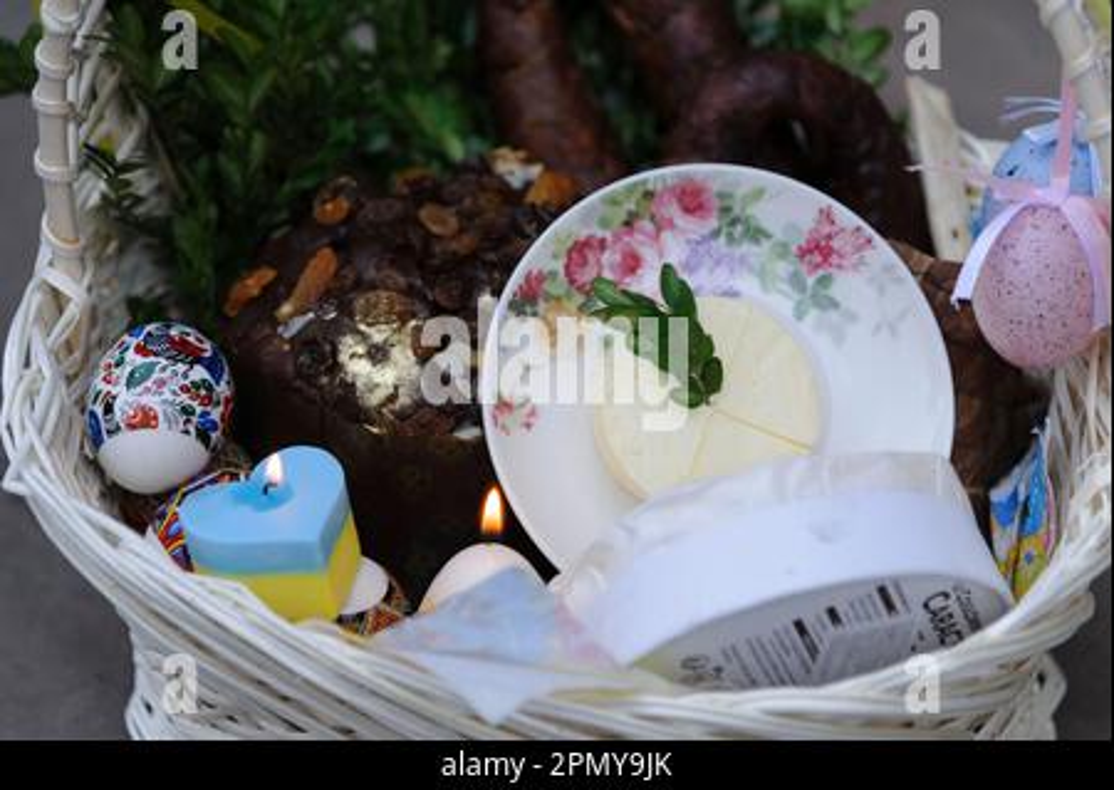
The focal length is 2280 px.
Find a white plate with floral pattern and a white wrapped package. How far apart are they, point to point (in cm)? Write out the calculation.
White plate with floral pattern: pixel (719, 261), depth ≈ 79.2 cm
White wrapped package: pixel (793, 575), depth ≈ 64.3 cm
Gap across the image ≈ 9.8 cm
Depth gap = 79.2 − 64.3 = 14.9 cm
Total distance = √(gap across the image² + depth gap²) = √(9.8² + 14.9²) = 17.8 cm
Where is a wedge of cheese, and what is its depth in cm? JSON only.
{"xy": [721, 427], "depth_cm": 74.2}
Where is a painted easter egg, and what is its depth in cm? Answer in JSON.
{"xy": [159, 407], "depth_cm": 73.2}
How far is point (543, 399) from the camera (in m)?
0.770
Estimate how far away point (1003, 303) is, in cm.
70.9
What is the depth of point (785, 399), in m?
0.747
